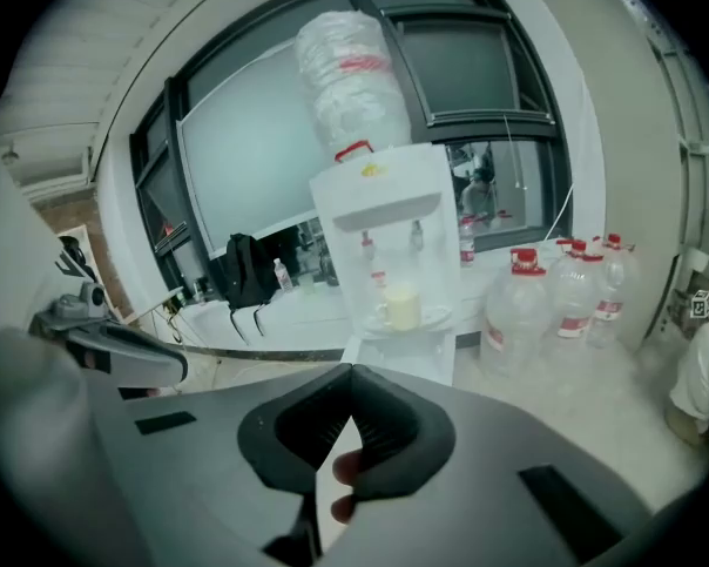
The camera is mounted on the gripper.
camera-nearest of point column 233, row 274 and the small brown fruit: not found
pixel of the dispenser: column 392, row 230
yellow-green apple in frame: N
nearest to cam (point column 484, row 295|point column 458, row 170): point column 484, row 295
